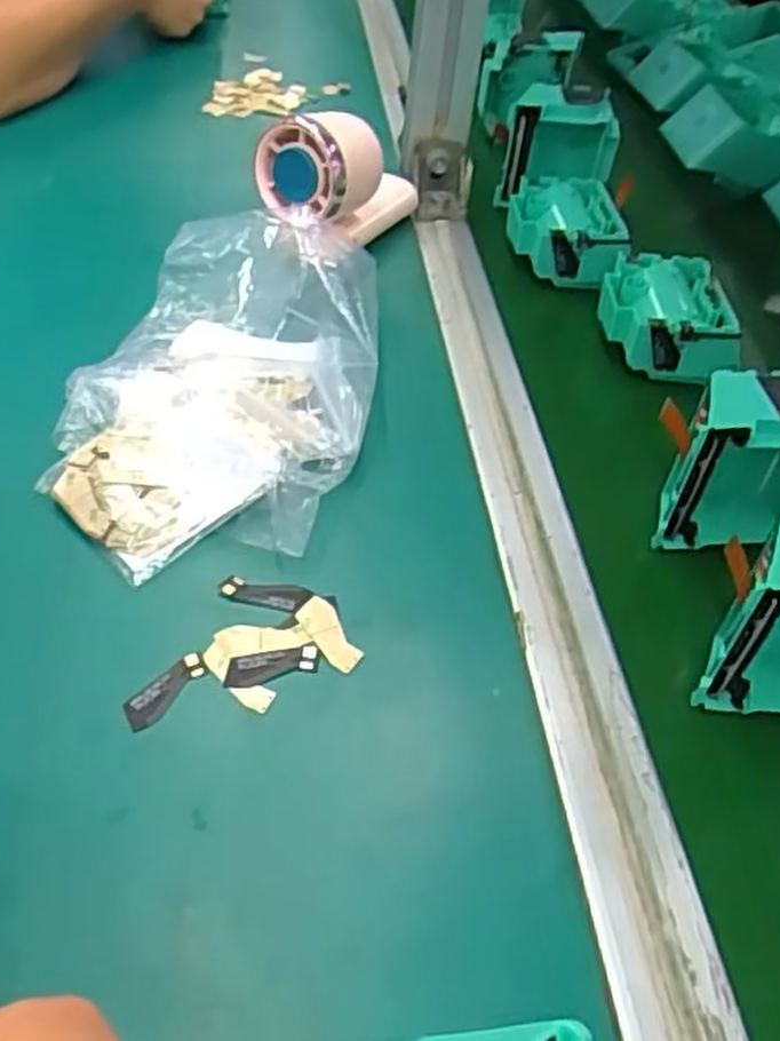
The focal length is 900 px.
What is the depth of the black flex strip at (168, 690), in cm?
33.6
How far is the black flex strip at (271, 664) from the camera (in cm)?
34.7
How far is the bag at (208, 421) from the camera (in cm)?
44.4
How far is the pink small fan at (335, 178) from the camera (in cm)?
54.4
